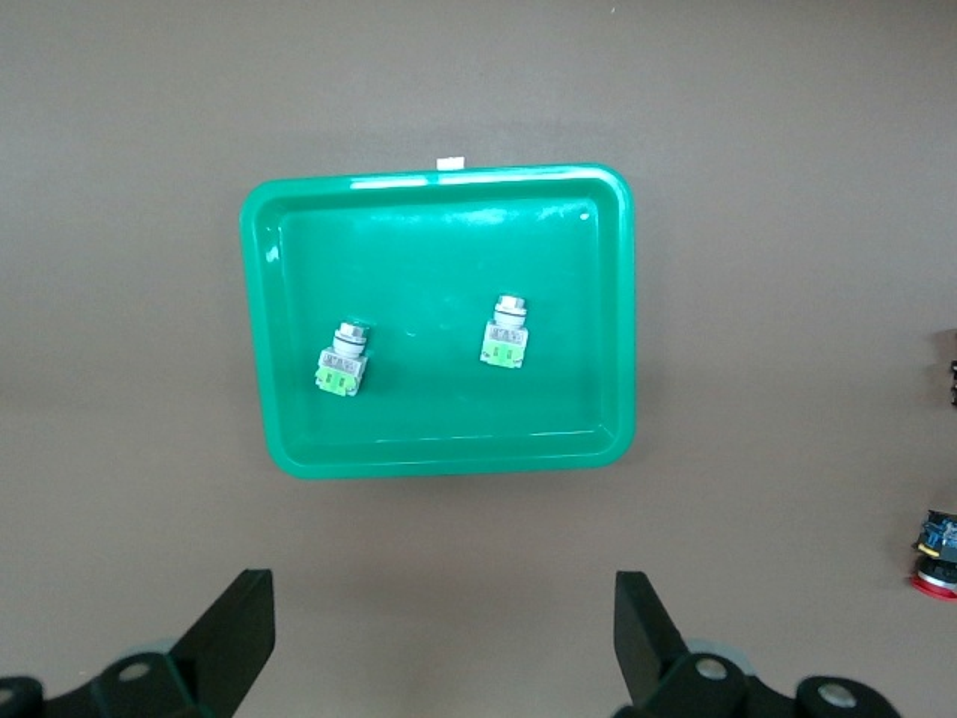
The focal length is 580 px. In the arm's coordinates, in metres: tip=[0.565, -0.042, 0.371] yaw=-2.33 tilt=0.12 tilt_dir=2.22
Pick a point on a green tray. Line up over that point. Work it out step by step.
Green tray: pixel (410, 255)
Spot straight below the gripper: (479, 347)
Error right in the image ≈ -0.061 m
Error up in the image ≈ 0.086 m
Image right, in the arm's axes = (cos(yaw), sin(yaw)) = (cos(-2.33), sin(-2.33)) = (-0.688, -0.725)
Image up, in the arm's axes = (-sin(yaw), cos(yaw)) = (0.725, -0.688)
Move = error right · image right + error up · image up = -0.061 · (-0.688, -0.725) + 0.086 · (0.725, -0.688) = (0.104, -0.015) m
New position = tip + move = (0.565, -0.042) + (0.104, -0.015) = (0.669, -0.057) m
Length of the move = √(0.104² + (-0.015)²) = 0.105 m
Lined up to begin with (within 0.02 m)? 0.105 ≥ 0.02, so no
